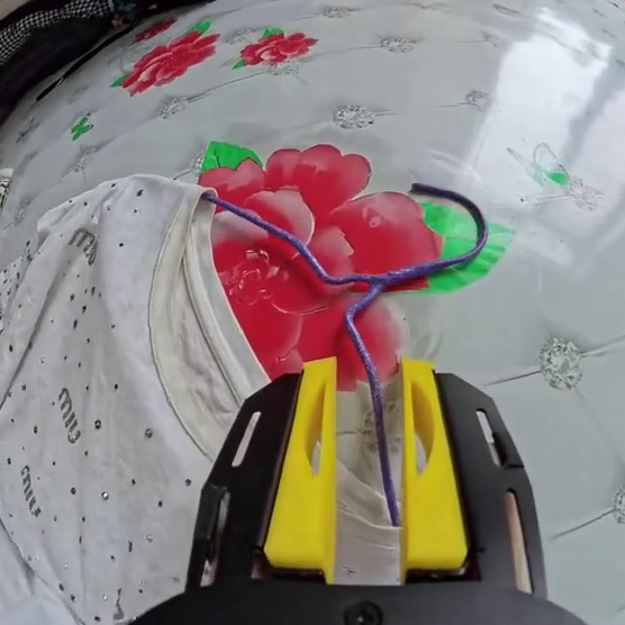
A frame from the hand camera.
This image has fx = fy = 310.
Which is nearer to the camera, would you say: the spot at (162, 198) or the spot at (567, 401)?
the spot at (567, 401)
What's the depth of the spot at (382, 148) in this frame?
0.214 m
Which has the larger distance to the camera, the spot at (526, 336) or the spot at (242, 224)?
the spot at (242, 224)
Check: the spot at (519, 329) nearer than 0.089 m to camera? (Y/N)
N
Measure how far the spot at (526, 336) and the spot at (567, 401) are from each other.
0.050 m
